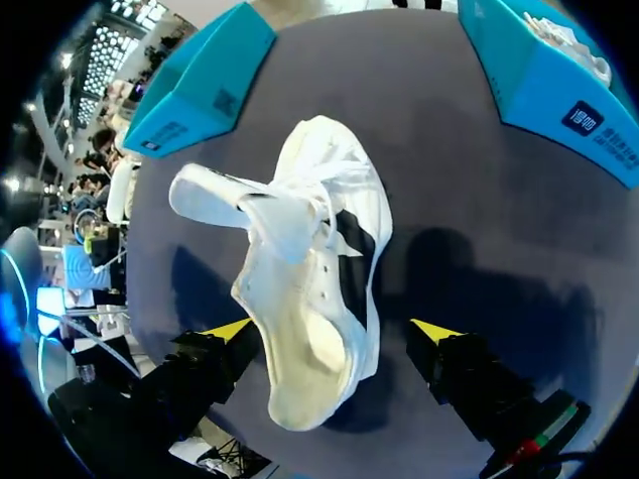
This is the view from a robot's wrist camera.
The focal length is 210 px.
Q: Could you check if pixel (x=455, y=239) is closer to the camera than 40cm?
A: yes
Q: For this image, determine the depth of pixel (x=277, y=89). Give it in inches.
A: 11.4in
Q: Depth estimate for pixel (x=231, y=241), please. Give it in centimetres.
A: 29.5cm
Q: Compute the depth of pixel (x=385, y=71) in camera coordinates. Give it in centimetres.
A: 21.8cm
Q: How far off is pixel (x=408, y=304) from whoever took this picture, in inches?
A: 7.7in
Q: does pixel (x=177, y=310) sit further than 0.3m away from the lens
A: yes
